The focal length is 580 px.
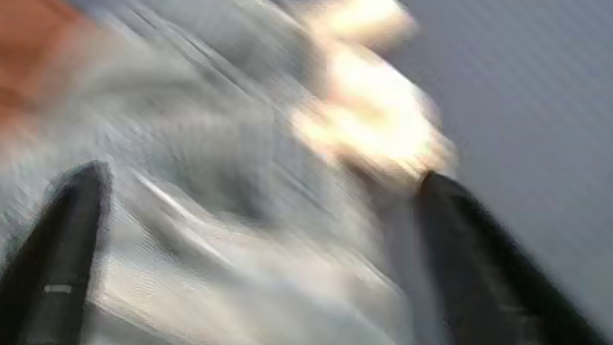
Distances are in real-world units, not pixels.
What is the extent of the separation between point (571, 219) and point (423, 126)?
0.078 metres

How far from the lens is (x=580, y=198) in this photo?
28.6 cm

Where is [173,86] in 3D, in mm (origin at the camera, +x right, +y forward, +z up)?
(-68, 288, 44)

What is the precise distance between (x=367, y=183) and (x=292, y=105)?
0.054 metres

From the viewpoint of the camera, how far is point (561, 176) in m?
0.288

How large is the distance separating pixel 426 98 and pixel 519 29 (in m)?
0.053

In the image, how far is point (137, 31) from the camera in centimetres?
29.8

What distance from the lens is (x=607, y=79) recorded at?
0.290 meters

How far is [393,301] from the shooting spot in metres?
0.281

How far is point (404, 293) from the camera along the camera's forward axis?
28.5 cm

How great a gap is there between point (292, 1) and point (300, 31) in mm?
20

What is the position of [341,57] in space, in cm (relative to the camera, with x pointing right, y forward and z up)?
(1.5, 28.8, 5.5)

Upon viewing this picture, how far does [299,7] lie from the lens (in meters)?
0.300

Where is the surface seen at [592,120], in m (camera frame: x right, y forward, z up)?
(0.129, 0.289, 0.023)

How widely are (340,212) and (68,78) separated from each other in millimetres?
154

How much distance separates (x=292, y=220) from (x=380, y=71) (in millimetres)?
83

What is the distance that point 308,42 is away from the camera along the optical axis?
0.291 meters

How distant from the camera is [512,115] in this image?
11.44 inches
